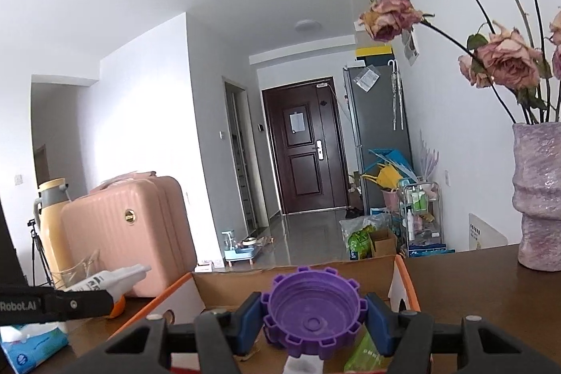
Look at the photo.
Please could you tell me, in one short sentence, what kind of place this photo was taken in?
It looks like the inside of a home, with a hallway leading to a door.
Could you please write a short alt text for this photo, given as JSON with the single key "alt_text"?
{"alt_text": "A robot gripper holds a purple toothed cap above an open cardboard box, with a home hallway behind it."}
What's the camera's distance to the purple toothed cap at column 315, row 314? Answer in a sentence.
Looking through the camera, the purple toothed cap at column 315, row 314 is about 13.3 cm away.
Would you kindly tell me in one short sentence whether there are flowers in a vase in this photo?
Yes, there are pink flowers in a vase on the right.
